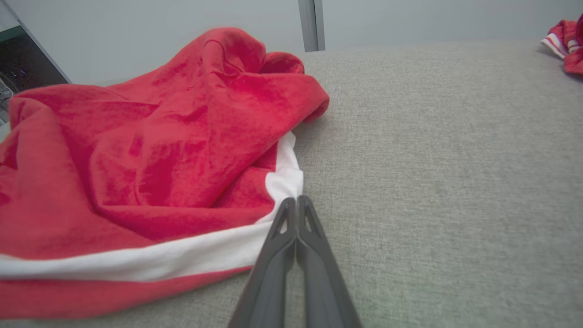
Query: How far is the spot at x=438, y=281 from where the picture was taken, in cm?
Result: 9.1
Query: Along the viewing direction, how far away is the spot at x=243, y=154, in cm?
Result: 11.7
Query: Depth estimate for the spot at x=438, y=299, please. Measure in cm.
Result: 8.7
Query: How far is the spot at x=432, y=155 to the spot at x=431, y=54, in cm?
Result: 18.0
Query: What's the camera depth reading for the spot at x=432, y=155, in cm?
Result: 13.2
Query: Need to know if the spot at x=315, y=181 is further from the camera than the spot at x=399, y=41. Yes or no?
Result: no
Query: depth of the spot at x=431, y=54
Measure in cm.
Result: 24.2
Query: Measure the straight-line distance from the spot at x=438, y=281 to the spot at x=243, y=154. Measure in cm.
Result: 10.5
